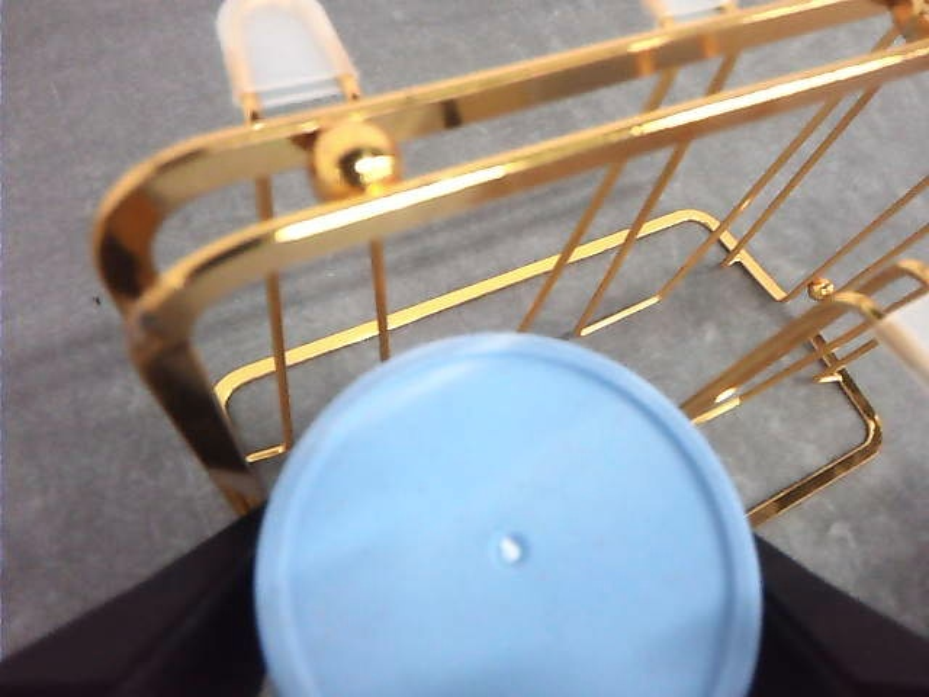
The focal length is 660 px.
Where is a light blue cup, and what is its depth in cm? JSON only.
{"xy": [501, 519], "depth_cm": 8.1}
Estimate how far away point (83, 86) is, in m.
0.281
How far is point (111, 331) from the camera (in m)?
0.233
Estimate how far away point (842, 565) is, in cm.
23.6
